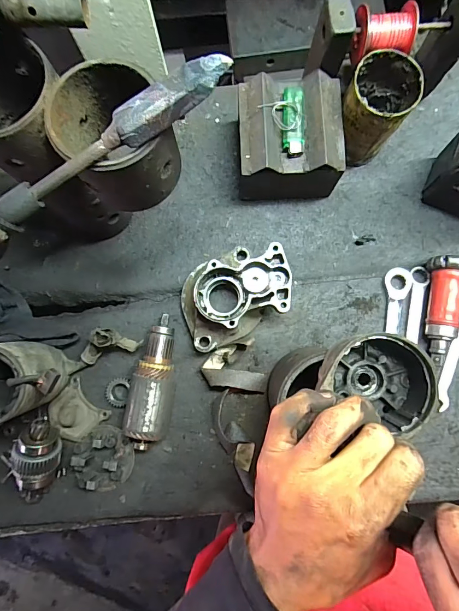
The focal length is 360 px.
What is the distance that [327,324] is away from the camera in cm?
46.6

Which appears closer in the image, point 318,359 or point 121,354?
point 318,359

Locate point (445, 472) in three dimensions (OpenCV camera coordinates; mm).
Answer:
(264, 205, 439)

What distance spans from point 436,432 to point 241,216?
0.372 metres

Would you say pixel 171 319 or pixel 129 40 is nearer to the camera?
pixel 171 319

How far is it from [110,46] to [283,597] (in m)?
0.713

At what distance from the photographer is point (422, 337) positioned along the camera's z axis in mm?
456

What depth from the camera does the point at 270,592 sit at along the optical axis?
0.220m

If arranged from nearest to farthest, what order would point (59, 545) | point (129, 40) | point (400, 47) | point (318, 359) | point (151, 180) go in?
point (151, 180)
point (318, 359)
point (400, 47)
point (129, 40)
point (59, 545)

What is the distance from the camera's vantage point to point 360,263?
47.4cm

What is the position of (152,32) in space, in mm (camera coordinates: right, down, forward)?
(-118, -421, 552)

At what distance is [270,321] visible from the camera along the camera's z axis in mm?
470

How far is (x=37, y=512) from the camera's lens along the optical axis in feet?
1.559

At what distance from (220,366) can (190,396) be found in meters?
0.056

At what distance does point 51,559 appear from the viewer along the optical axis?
1230mm

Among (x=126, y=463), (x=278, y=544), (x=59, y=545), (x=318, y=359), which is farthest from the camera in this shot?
(x=59, y=545)

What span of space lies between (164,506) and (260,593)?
26.7cm

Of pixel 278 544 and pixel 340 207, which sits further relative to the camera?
pixel 340 207

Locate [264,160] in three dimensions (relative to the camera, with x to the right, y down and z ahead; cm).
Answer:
(3.9, -16.3, 40.1)

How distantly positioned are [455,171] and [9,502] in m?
0.682

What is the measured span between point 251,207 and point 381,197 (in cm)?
17.6

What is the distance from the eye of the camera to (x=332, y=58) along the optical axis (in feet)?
1.291

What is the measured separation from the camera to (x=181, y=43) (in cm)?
124.1
